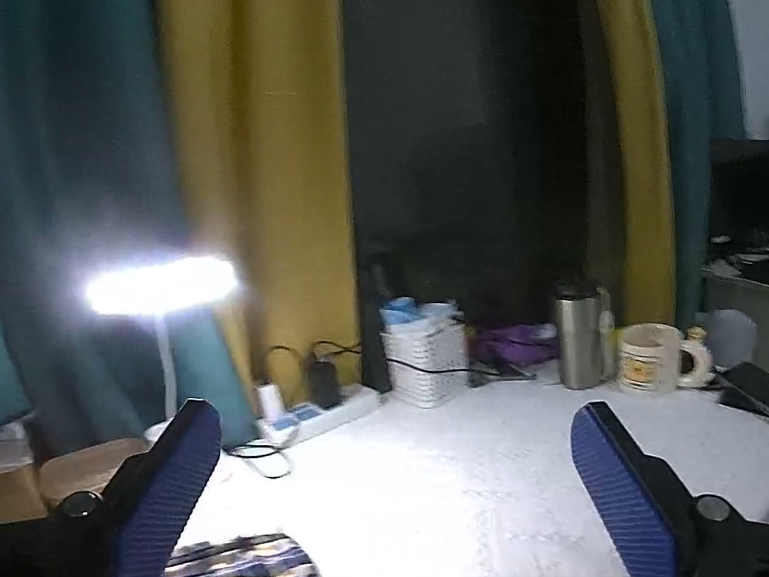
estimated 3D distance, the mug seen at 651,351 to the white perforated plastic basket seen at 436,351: 12 in
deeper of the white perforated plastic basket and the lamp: the white perforated plastic basket
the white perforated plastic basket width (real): 5 in
